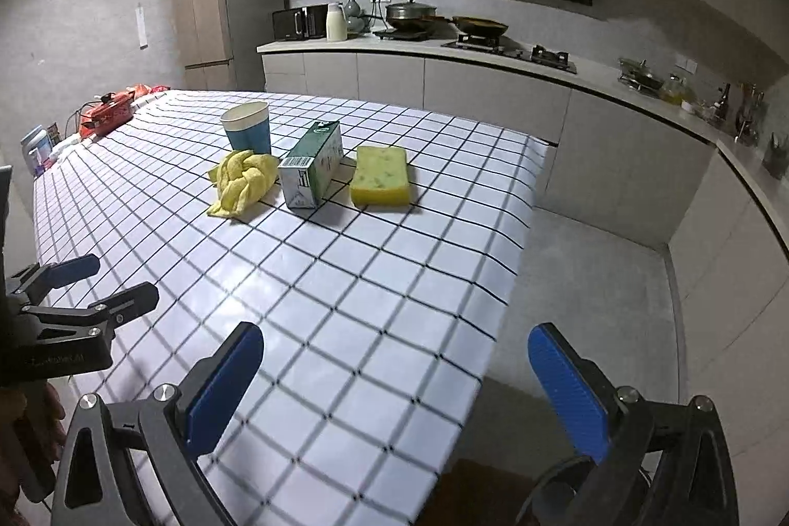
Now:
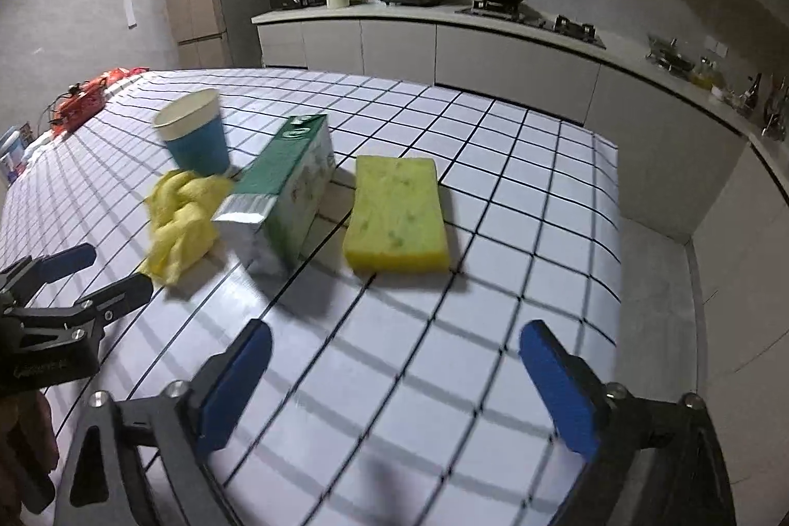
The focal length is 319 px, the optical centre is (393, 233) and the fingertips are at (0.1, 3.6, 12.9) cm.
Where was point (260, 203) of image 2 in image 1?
[305, 161]
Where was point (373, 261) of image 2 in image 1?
[366, 194]
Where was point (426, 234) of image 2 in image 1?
[397, 181]
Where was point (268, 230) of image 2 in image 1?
[308, 176]
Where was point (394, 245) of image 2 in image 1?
[379, 186]
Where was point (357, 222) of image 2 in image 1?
[357, 177]
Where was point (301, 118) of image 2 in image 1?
[323, 123]
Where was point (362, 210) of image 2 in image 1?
[360, 171]
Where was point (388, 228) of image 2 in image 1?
[375, 179]
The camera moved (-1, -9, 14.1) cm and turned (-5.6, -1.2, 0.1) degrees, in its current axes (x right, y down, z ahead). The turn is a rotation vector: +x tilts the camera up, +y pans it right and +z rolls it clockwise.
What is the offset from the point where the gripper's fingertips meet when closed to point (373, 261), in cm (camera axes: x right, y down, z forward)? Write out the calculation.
Match in image 1: (366, 194)
Lens distortion: small
Without the rotation = (366, 194) rotated by (5.6, 1.2, -0.1) degrees = (372, 162)
Shift in y = 162 − 261 = -99 px
Pixels from centre = 162 − 233 = -71 px
Depth = (focal length × move down − pixels from centre × move ahead) / shift = (319 × (-9) − (-71) × 14.1) / (-99) = (-2871 − (-1001.1)) / (-99) = -1869.9 / (-99) = 18.9 cm
Right of the camera = (x − centre x) × depth / focal length = (373 − 393) × 18.9 / 319 = -1.2 cm
Down from the camera = (y − centre y) × depth / focal length = (261 − 233) × 18.9 / 319 = 1.7 cm
From the fingertips = (right, down, depth) − fingertips = (-1.2, 1.7, 18.9) − (0.1, 3.6, 12.9) = (-1.3, -1.9, 6.0) cm
Would the fingertips close on that exact spot? no
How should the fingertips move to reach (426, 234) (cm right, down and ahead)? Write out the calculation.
Match in image 1: (397, 181)
Lens distortion: small
Without the rotation = (397, 181) rotated by (5.6, 1.2, -0.1) degrees = (404, 148)
Shift in y = 148 − 234 = -86 px
Pixels from centre = 148 − 233 = -85 px
Depth = (focal length × move down − pixels from centre × move ahead) / shift = (319 × (-9) − (-85) × 14.1) / (-86) = (-2871 − (-1198.5)) / (-86) = -1672.5 / (-86) = 19.4 cm
Right of the camera = (x − centre x) × depth / focal length = (426 − 393) × 19.4 / 319 = 2.0 cm
Down from the camera = (y − centre y) × depth / focal length = (234 − 233) × 19.4 / 319 = 0.1 cm
From the fingertips = (right, down, depth) − fingertips = (2.0, 0.1, 19.4) − (0.1, 3.6, 12.9) = (1.9, -3.5, 6.5) cm
Would the fingertips close on that exact spot? no
